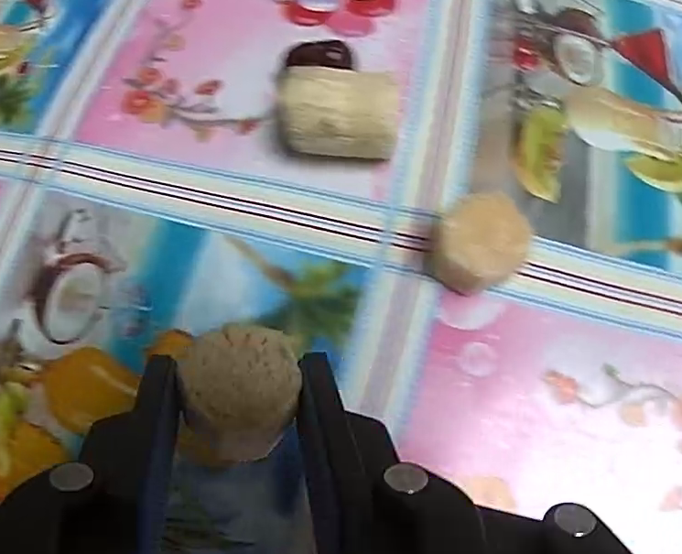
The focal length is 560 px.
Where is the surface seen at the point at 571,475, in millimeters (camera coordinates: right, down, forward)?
(69, 58, 148)

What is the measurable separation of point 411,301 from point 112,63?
158 millimetres

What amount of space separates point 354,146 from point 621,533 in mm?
145

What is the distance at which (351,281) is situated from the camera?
173mm

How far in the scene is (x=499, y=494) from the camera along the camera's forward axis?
0.15m

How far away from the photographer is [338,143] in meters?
0.17

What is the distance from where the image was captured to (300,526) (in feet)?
0.49

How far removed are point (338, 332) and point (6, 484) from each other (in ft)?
0.40

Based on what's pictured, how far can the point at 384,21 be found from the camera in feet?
0.68

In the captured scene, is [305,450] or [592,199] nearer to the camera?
[305,450]

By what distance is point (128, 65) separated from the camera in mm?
211

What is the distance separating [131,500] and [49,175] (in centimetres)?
16.3

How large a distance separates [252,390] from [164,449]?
2.2cm

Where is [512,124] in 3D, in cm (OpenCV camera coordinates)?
(6.1, -5.1, 18.6)

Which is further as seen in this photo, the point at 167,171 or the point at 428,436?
the point at 167,171

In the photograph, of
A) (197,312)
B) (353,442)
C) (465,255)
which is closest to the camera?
(353,442)

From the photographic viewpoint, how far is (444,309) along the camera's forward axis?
0.17 metres

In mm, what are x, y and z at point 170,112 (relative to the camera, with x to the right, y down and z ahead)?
(-64, -63, 201)

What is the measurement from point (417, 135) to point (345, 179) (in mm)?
30

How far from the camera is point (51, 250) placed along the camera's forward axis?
7.31 inches

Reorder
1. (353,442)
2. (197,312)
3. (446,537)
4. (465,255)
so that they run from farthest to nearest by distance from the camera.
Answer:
1. (197,312)
2. (465,255)
3. (353,442)
4. (446,537)

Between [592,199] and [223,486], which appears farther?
[592,199]

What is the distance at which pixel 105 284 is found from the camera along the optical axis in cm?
18.0
